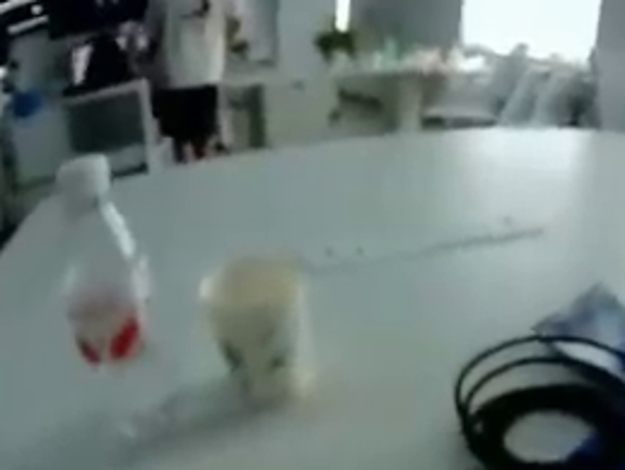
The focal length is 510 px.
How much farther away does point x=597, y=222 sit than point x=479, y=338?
~21.8 cm
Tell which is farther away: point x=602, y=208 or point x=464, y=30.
Point x=464, y=30
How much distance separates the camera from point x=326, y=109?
~322.5 cm
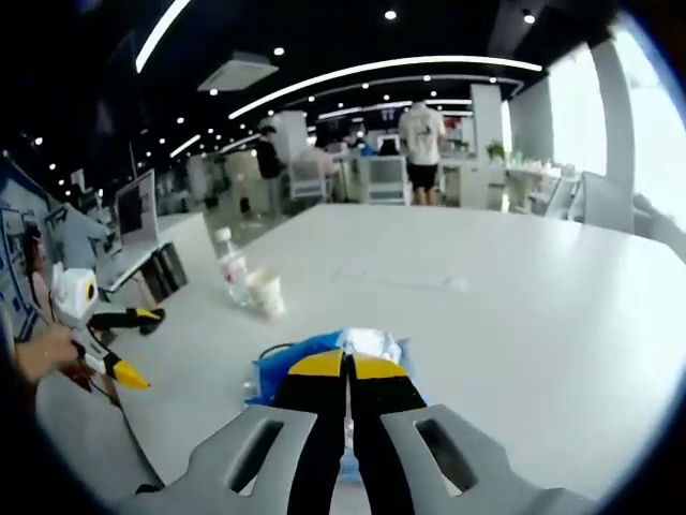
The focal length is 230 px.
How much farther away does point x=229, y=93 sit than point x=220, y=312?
~263.8 cm
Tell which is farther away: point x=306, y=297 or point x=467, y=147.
Point x=467, y=147
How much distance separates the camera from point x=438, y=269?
~50.5 cm
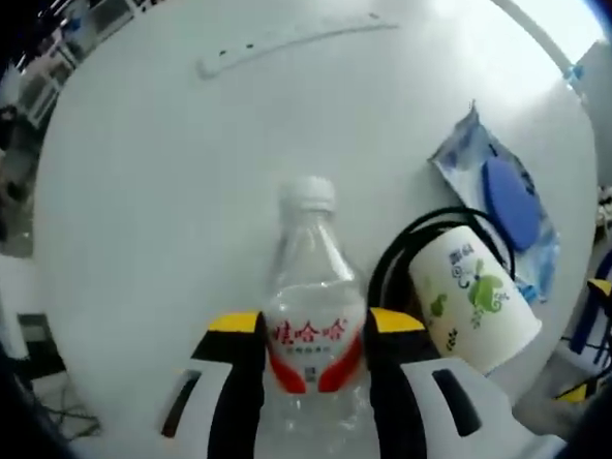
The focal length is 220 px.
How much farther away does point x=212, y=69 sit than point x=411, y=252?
~3.8 cm
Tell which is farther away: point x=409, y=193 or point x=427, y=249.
Point x=409, y=193
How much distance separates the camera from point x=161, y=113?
~17.0 cm
